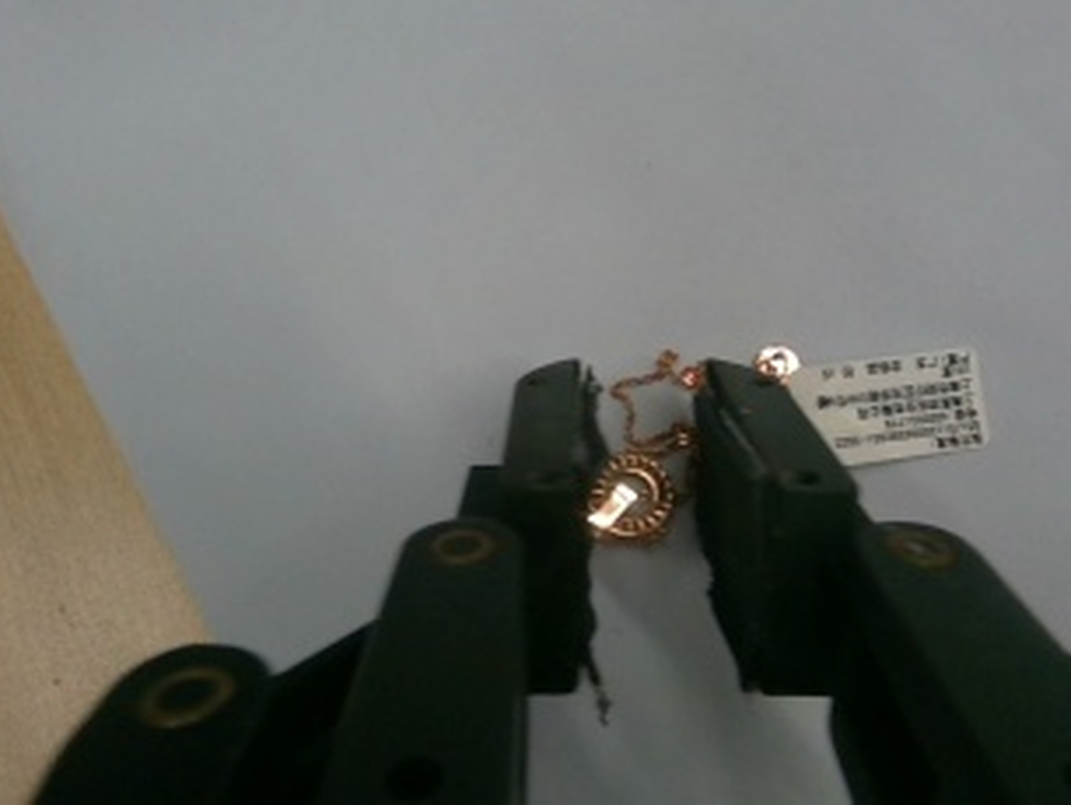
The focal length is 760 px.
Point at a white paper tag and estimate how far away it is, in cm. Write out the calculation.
Location: (887, 411)
Opposite edges: (880, 359), (894, 460)
Apparent span = √((894 - 880)² + (460 - 359)²) = 102 px
True span ≈ 1.5 cm
Distance = focal length × true span / apparent span = 760 × 1.5 / 102 = 11.2 cm
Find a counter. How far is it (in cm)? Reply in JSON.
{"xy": [978, 141], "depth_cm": 12.9}
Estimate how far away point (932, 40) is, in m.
0.135
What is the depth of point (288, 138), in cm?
13.2
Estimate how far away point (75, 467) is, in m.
0.129
